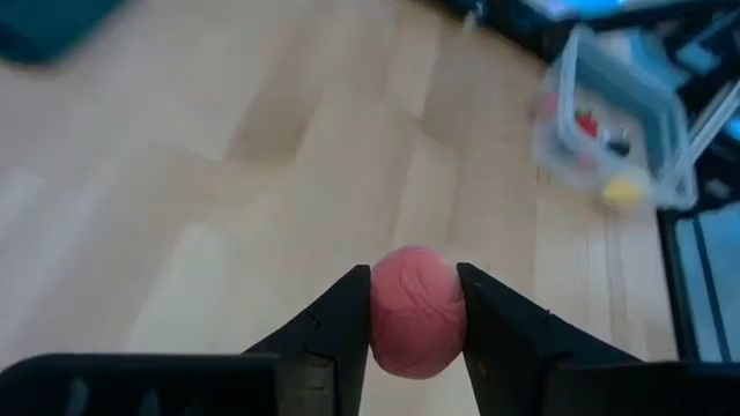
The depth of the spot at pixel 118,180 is 0.237 metres.
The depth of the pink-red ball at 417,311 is 0.095 metres.
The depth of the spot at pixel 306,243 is 0.272 metres.
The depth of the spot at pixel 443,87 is 0.396 metres.
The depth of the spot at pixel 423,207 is 0.326 metres.
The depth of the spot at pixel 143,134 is 0.254 metres.
